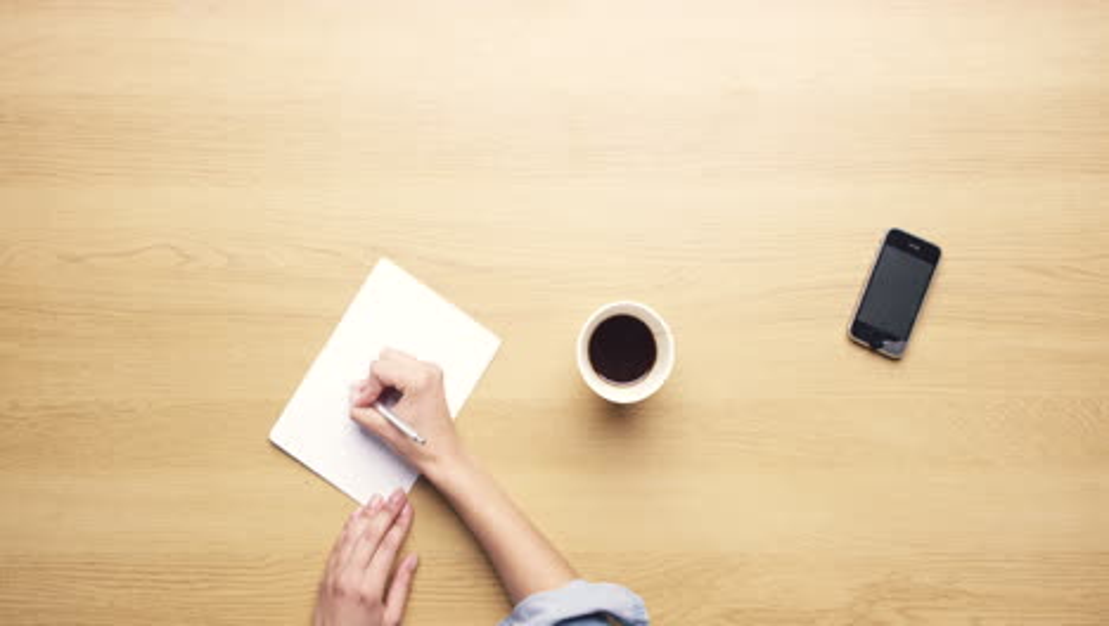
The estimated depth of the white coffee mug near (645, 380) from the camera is 78.0 centimeters.
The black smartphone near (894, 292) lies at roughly 83.6 centimeters from the camera.
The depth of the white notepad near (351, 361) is 82.6 centimeters.
